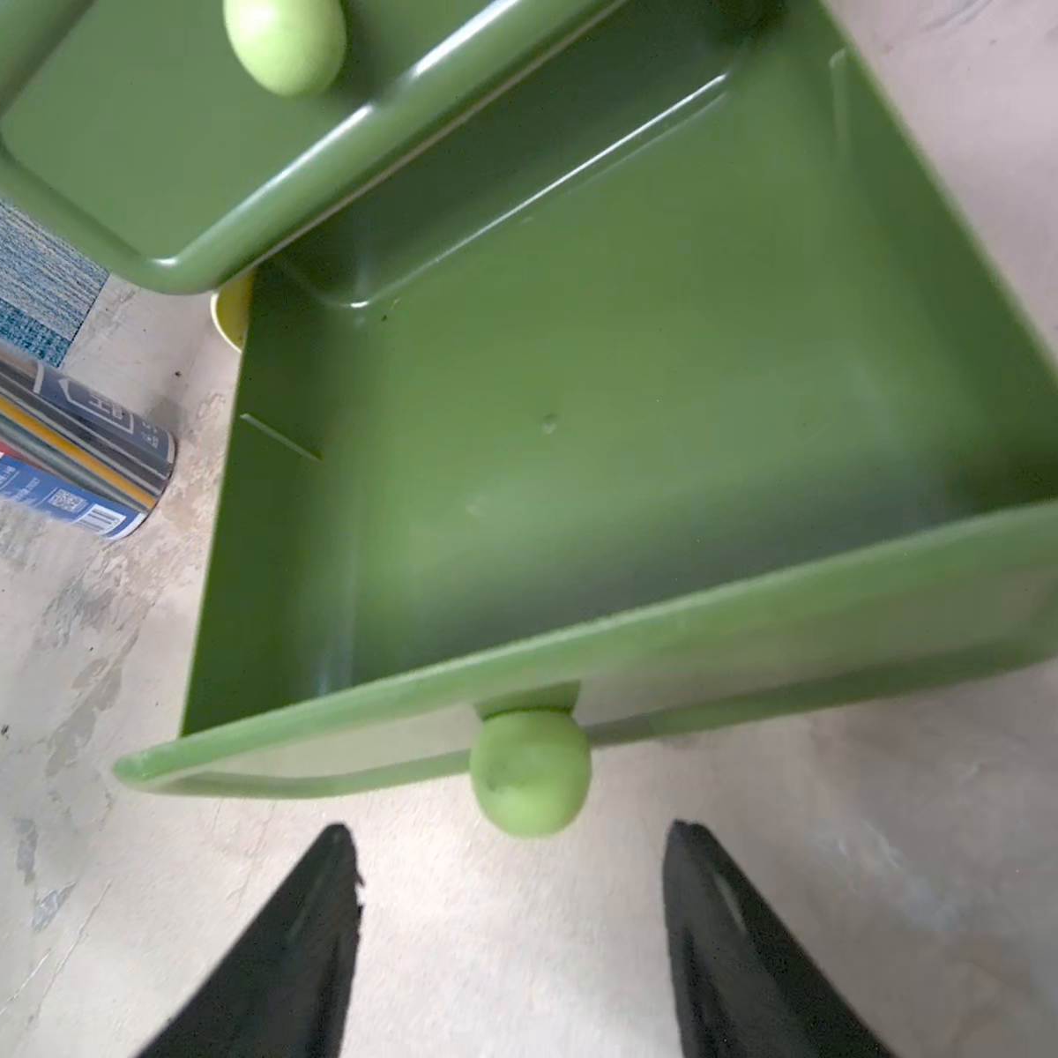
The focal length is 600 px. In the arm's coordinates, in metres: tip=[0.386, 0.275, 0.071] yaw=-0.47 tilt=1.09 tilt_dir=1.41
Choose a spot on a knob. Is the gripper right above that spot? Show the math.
Knob: pixel (528, 774)
Spot straight below the gripper: (638, 879)
Error right in the image ≈ -0.004 m
Error up in the image ≈ 0.015 m
Image right, in the arm's axes = (cos(yaw), sin(yaw)) = (cos(-0.47), sin(-0.47)) = (0.892, -0.453)
Image up, in the arm's axes = (-sin(yaw), cos(yaw)) = (0.453, 0.892)
Move = error right · image right + error up · image up = -0.004 · (0.892, -0.453) + 0.015 · (0.453, 0.892) = (0.003, 0.015) m
New position = tip + move = (0.386, 0.275) + (0.003, 0.015) = (0.389, 0.290) m
Distance to move = √(0.003² + 0.015²) = 0.015 m
Lined up (within 0.02 m)? 0.015 < 0.02, so yes
